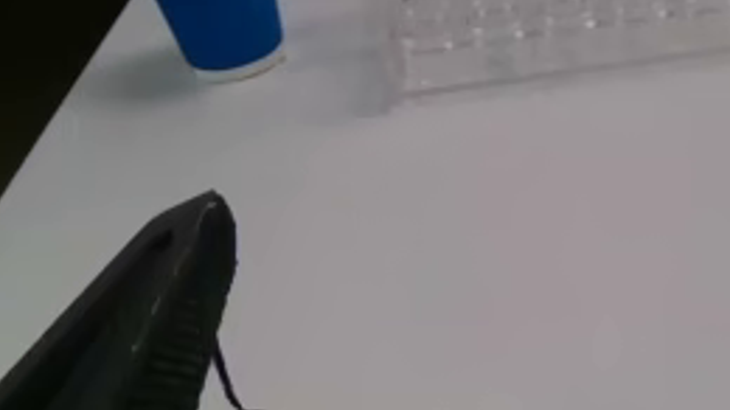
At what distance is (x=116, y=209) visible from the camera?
46.5cm

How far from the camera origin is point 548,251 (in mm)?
368

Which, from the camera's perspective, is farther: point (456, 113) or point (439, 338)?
point (456, 113)

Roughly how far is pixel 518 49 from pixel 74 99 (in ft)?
0.871

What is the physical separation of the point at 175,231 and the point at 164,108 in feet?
1.461

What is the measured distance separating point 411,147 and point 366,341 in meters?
0.130

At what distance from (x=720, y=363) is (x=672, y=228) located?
7.5 centimetres

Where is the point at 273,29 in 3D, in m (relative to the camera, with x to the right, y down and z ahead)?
(-0.050, -0.101, 0.545)

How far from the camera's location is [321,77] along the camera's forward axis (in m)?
0.527

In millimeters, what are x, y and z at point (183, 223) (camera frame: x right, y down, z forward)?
(-20, 2, 108)

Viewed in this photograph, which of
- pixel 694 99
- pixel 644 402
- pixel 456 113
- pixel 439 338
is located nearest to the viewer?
pixel 644 402

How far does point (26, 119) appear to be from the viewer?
7.841 feet

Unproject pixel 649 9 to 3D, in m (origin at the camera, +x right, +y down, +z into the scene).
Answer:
(0.145, -0.099, 0.453)

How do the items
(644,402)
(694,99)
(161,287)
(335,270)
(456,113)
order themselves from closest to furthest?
(161,287), (644,402), (335,270), (694,99), (456,113)

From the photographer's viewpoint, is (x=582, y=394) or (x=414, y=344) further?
(x=414, y=344)

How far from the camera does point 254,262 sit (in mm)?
407

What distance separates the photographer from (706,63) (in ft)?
1.484

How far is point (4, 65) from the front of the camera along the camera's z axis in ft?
8.767

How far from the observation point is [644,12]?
1.489 feet

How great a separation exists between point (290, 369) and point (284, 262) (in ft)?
0.210

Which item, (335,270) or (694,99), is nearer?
(335,270)

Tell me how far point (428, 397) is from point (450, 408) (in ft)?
0.033

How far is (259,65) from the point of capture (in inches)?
21.55
